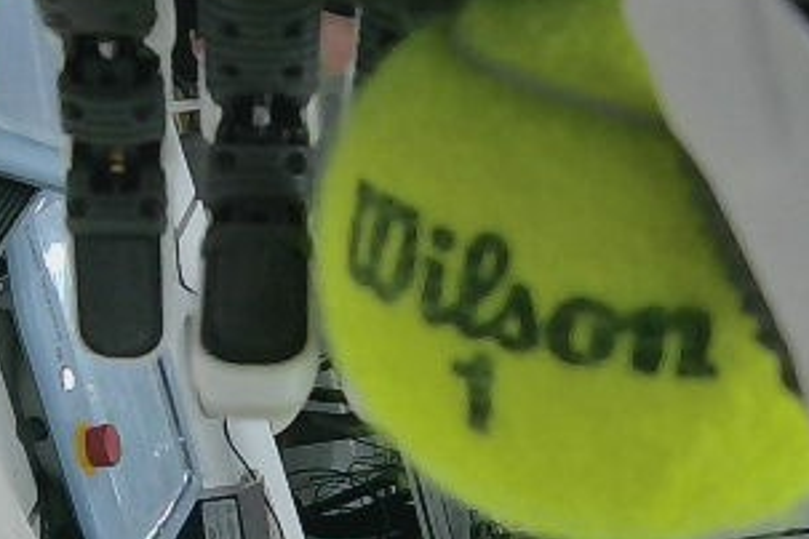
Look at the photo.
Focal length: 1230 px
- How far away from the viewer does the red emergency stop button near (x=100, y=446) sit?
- 0.834 m
